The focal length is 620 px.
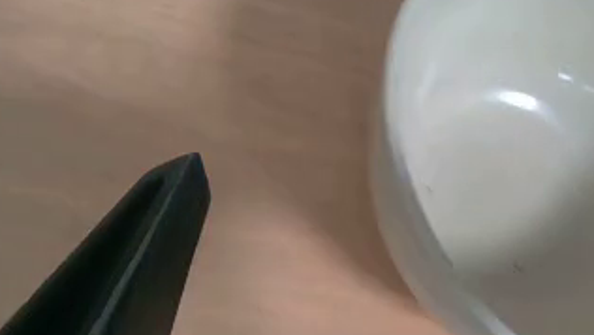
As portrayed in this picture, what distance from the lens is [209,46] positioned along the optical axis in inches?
8.37

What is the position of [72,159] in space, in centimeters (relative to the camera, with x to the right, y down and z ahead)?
(-6.4, -0.2, 18.9)

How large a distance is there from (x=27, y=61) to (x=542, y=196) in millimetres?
176

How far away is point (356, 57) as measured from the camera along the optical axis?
0.224 m

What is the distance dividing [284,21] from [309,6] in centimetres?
1.2

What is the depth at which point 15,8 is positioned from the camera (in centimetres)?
20.3

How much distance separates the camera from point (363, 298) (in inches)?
7.39

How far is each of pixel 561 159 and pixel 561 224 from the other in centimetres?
2.5

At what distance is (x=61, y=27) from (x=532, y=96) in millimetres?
162

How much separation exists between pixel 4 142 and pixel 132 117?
0.114 feet

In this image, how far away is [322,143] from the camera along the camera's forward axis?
0.679ft

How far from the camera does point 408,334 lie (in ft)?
0.613

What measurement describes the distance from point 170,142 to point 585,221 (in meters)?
0.146

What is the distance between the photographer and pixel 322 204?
19.8cm

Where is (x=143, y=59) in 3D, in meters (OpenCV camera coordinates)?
(-0.047, -0.034, 0.206)

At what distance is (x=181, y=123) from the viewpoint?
0.200 metres

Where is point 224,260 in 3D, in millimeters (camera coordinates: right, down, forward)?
(-21, 27, 184)

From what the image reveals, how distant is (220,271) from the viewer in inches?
7.19
